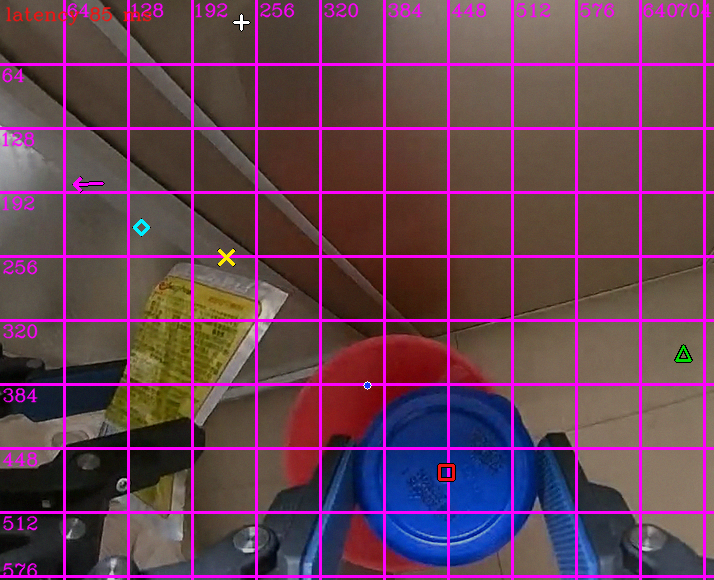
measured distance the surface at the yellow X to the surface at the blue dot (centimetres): 21.9
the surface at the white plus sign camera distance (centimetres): 16.1
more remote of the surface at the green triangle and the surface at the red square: surface at the green triangle
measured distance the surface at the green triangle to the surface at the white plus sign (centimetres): 58.1
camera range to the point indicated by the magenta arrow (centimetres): 21.6
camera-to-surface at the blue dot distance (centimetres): 46.7
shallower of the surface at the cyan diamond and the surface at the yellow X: surface at the cyan diamond
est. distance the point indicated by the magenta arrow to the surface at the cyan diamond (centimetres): 5.4
